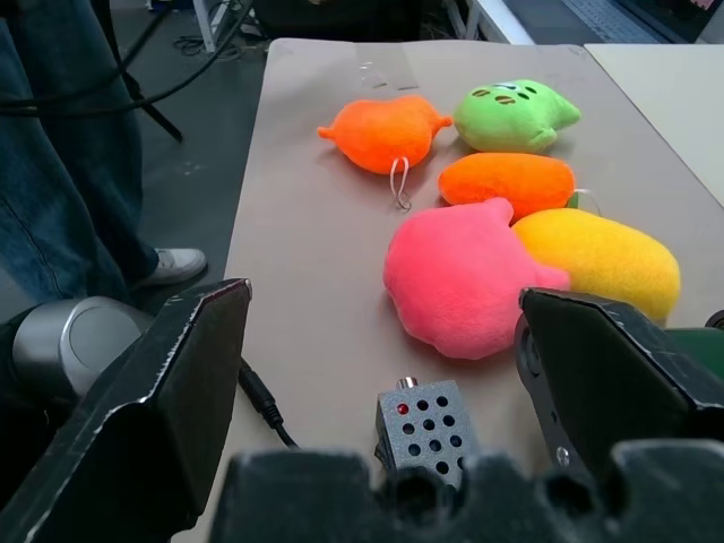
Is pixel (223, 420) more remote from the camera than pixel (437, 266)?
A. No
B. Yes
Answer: A
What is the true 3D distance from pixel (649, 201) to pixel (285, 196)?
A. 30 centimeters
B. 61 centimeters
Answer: A
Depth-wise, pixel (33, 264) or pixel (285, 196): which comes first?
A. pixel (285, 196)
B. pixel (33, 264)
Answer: A
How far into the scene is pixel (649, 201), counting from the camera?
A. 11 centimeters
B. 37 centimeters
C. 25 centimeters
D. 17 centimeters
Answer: B
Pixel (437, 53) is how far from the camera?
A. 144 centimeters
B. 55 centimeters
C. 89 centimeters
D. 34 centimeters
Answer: B
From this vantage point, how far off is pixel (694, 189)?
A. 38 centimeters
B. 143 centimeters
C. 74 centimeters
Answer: A
